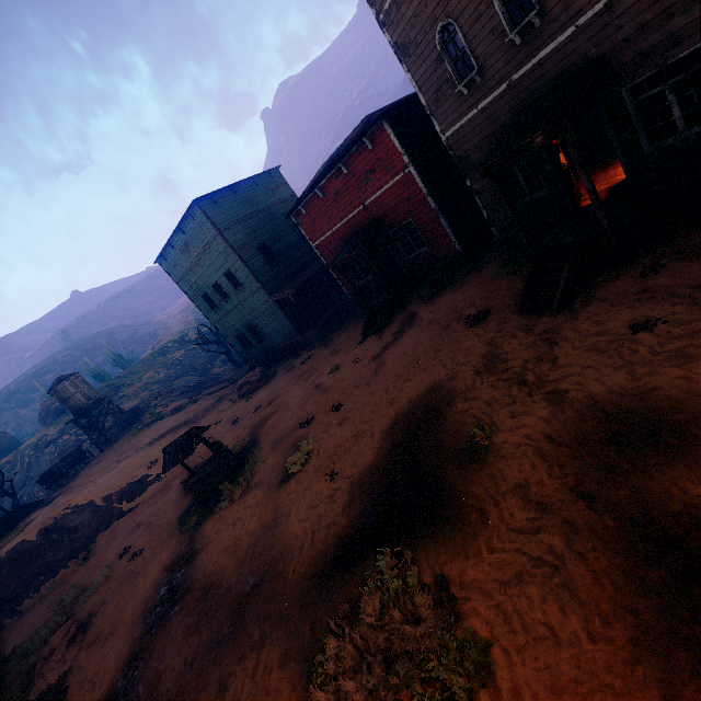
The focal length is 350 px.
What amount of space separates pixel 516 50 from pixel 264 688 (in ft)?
46.8

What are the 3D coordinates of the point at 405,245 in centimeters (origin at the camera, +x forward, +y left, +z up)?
(1666, -263, 497)

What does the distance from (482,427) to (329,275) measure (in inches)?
852

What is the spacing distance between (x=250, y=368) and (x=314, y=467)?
2157 centimetres

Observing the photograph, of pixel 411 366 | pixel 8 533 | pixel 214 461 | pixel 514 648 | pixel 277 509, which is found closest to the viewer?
pixel 514 648

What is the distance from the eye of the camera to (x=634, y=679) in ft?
10.4

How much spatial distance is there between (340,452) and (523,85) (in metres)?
10.9

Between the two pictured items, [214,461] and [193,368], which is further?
[193,368]

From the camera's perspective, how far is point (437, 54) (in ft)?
34.2

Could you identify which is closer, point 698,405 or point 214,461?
point 698,405

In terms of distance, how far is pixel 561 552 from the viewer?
4.34 metres

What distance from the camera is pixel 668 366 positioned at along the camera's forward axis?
5.45 metres

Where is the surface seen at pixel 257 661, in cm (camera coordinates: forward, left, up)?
(579, 153, -513)

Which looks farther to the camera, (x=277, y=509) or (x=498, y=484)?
(x=277, y=509)

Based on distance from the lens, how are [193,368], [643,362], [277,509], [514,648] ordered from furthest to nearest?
1. [193,368]
2. [277,509]
3. [643,362]
4. [514,648]

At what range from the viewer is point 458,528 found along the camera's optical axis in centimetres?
544

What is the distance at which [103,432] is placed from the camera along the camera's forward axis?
94.1 ft

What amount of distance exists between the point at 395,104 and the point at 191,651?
58.6ft

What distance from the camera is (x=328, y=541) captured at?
6984mm

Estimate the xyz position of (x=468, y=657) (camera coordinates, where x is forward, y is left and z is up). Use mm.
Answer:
(3998, -1343, -3505)

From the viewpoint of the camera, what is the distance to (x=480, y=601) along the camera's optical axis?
14.5 ft

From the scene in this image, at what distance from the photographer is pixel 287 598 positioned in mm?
6418

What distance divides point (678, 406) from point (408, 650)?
4.81m
